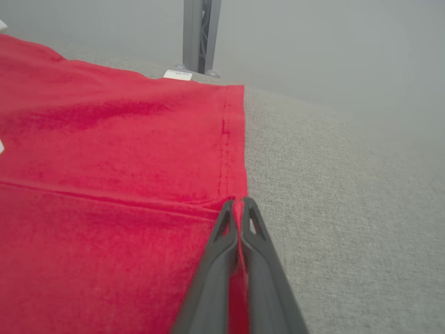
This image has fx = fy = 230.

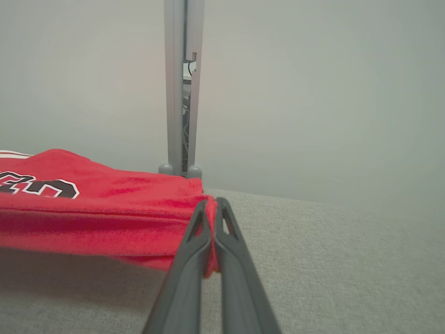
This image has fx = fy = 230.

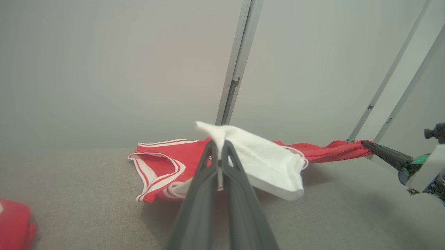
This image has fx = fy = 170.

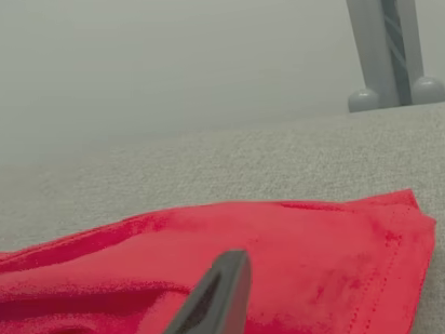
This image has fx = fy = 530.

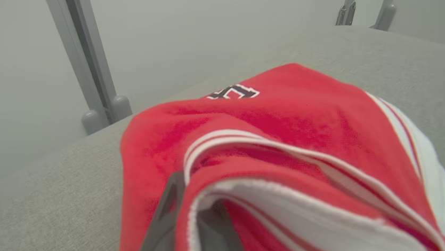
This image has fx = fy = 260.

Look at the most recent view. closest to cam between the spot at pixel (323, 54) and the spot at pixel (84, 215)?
the spot at pixel (84, 215)
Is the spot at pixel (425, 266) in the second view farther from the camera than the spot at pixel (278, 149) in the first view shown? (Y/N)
Y
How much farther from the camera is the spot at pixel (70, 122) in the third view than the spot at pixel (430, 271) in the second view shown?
10.4 in
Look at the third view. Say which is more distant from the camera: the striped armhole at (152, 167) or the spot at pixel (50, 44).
the spot at pixel (50, 44)
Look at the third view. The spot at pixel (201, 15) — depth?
around 19.7 in
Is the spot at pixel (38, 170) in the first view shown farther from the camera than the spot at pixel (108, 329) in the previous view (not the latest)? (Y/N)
N
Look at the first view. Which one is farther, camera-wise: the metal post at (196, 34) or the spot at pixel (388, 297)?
the metal post at (196, 34)
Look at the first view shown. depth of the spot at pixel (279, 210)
around 5.4 in
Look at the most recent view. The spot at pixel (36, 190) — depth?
around 7.4 in
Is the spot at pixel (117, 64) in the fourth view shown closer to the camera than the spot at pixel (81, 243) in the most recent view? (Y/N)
N
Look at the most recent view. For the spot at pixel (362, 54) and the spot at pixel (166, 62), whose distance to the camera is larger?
the spot at pixel (166, 62)
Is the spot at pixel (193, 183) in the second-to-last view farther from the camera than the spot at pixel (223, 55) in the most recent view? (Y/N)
N
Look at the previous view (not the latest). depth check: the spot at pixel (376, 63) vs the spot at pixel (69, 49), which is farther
the spot at pixel (69, 49)
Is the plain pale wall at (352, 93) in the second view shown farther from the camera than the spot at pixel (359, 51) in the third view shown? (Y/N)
N
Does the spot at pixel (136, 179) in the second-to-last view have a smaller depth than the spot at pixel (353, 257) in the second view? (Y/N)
N
